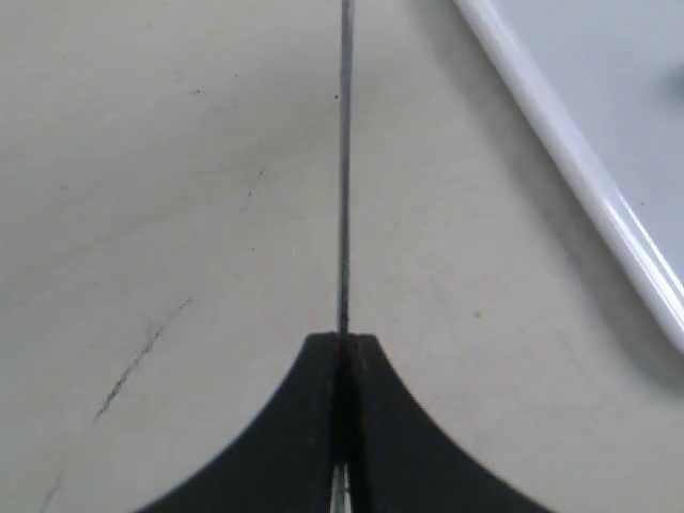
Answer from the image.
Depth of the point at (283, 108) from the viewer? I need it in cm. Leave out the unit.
26.2
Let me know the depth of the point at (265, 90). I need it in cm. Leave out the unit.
26.7
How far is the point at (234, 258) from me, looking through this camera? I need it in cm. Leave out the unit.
24.1
